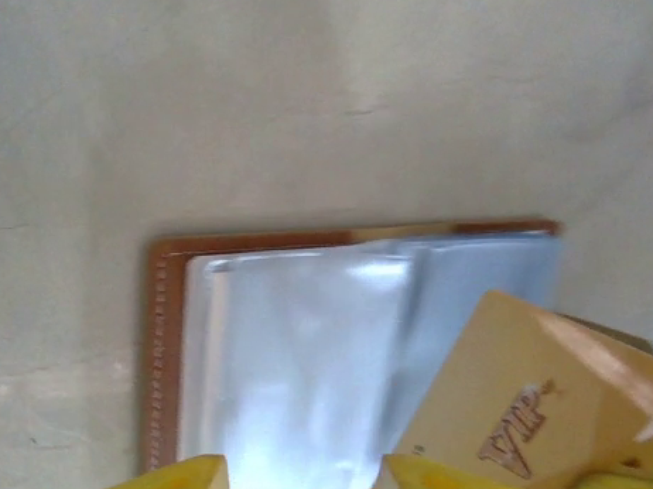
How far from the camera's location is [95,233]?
121 millimetres

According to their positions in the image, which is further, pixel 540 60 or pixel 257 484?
pixel 540 60

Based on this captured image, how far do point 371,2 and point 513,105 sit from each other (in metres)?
0.068

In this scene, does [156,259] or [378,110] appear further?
[378,110]

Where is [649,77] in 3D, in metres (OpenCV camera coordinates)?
(0.127, -0.066, 0.227)

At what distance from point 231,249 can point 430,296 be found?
0.072 meters

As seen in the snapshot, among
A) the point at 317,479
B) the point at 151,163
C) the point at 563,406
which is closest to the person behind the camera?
the point at 151,163

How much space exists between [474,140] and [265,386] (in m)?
0.101

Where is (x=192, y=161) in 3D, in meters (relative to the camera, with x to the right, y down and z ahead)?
(-0.031, -0.019, 0.130)

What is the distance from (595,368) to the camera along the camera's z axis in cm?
14.6

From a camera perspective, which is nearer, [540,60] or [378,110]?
[378,110]

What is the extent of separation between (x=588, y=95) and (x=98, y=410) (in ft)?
0.640

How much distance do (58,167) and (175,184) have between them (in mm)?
26

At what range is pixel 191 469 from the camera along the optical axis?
8.0 centimetres

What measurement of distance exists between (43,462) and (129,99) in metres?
0.090

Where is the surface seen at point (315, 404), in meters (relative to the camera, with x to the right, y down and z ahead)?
(-0.003, 0.049, 0.166)

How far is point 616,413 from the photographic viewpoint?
14.6 centimetres

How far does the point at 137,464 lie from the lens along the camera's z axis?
14.6 cm

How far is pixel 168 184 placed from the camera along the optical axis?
5.03 inches

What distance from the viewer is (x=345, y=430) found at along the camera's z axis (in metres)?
0.177

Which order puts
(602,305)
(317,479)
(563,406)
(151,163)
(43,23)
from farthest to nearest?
(602,305), (317,479), (563,406), (151,163), (43,23)

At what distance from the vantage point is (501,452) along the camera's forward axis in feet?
0.516

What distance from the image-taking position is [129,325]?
133mm
